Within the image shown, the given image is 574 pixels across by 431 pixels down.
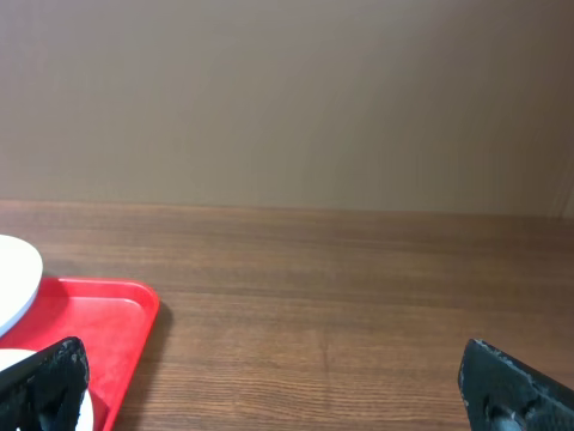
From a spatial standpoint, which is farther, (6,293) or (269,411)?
(6,293)

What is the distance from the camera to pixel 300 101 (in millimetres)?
566

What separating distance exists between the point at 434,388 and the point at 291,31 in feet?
1.498

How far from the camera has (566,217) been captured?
0.669m

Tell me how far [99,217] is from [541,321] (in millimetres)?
575

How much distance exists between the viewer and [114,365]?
31.7 cm

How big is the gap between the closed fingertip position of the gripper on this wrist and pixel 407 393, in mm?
269

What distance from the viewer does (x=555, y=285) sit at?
1.557ft

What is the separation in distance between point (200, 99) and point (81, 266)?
0.910 feet

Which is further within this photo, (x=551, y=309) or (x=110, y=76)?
(x=110, y=76)

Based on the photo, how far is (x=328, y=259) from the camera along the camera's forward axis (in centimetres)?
49.9

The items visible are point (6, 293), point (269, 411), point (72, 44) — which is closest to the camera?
point (269, 411)

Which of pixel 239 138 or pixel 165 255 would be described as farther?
pixel 239 138

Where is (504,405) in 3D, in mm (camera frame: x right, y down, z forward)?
(44, 38, 79)

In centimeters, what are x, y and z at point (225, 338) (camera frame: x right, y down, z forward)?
(-5.8, 11.4, 36.0)

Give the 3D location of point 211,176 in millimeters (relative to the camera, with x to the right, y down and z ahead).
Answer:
(-120, -61, 609)

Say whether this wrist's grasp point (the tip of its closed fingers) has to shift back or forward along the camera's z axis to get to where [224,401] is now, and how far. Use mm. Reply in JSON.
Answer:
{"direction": "forward", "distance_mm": 203}

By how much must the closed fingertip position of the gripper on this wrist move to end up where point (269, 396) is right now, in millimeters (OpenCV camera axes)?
(-10, 108, 210)

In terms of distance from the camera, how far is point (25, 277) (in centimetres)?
37.3

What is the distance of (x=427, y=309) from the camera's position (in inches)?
16.52

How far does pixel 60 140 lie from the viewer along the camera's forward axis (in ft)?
1.872

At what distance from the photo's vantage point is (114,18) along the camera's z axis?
0.506m

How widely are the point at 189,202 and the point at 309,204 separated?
195 millimetres

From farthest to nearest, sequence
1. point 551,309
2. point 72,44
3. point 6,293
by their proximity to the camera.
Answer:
point 72,44 > point 551,309 > point 6,293

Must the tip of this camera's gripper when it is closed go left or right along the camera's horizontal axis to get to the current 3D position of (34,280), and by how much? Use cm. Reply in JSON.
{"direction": "left", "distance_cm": 23.8}

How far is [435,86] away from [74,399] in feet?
1.950

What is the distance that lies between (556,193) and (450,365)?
459 millimetres
